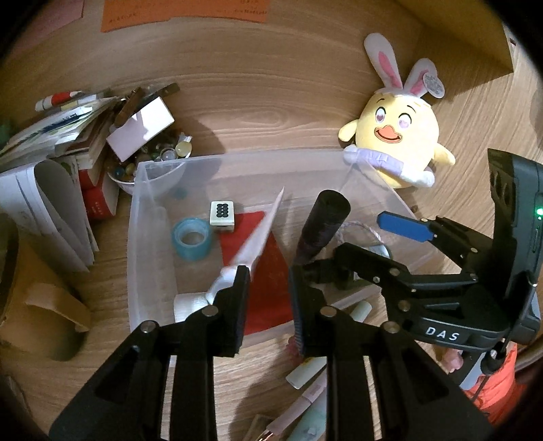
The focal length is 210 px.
Along the viewing direction, how far away is the spot at pixel (219, 170)?
A. 362 millimetres
B. 196 millimetres
C. 667 millimetres
D. 106 millimetres
B. 196 millimetres
Give me the range from the camera to the spot at pixel (436, 142).
A. 510 millimetres
B. 122 millimetres
C. 59 millimetres
D. 249 millimetres
D. 249 millimetres
Distance of the spot at pixel (175, 243) from the lens?
A. 743 millimetres
B. 180 millimetres
C. 366 millimetres
B. 180 millimetres
What's the distance from my viewpoint to the spot at pixel (216, 200)?
A. 225 millimetres
B. 473 millimetres
A. 225 millimetres
